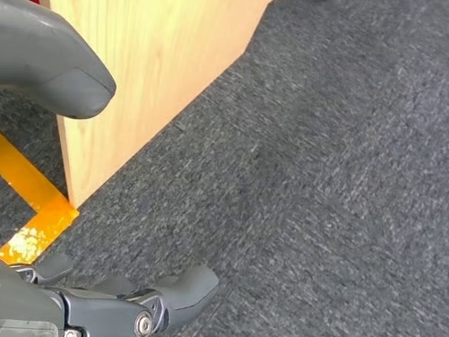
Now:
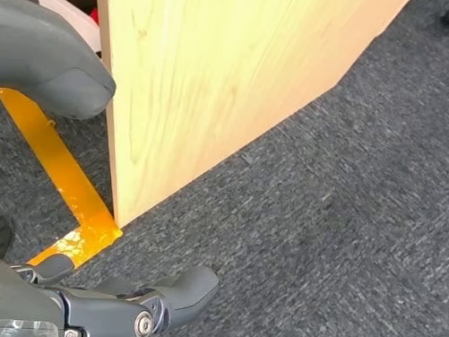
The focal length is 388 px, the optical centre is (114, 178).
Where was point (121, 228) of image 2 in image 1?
[77, 208]
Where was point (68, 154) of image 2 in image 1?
[13, 149]
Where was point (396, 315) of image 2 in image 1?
[328, 237]
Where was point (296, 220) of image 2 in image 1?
[232, 173]
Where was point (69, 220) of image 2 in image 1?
[25, 211]
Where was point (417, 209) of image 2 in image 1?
[328, 146]
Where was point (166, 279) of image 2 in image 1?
[128, 246]
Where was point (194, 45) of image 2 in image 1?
[120, 6]
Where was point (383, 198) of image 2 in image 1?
[300, 142]
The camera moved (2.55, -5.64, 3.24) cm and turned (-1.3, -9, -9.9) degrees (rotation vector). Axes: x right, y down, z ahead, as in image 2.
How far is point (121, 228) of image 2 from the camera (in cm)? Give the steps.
Same point in image 1: (77, 208)
Lens distortion: small
Without the rotation = (77, 208) rotated by (1.3, 9, 9.9) degrees = (134, 198)
Parallax in y = 198 - 228 = -30 px
Pixels from centre = 198 - 178 = 20 px
Depth = (focal length * move down - pixels from centre * move ahead) / parallax = (388 * (-5.64) - 20 * 3.24) / (-30) = (-2188.32 - 64.8) / (-30) = -2253.12 / (-30) = 75.1 cm
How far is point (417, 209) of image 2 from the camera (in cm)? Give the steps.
Same point in image 1: (328, 146)
Lens distortion: small
Without the rotation = (328, 146) rotated by (1.3, 9, 9.9) degrees = (419, 180)
Parallax in y = 180 - 209 = -29 px
Pixels from centre = 180 - 178 = 2 px
Depth = (focal length * move down - pixels from centre * move ahead) / parallax = (388 * (-5.64) - 2 * 3.24) / (-29) = (-2188.32 - 6.48) / (-29) = -2194.8 / (-29) = 75.7 cm
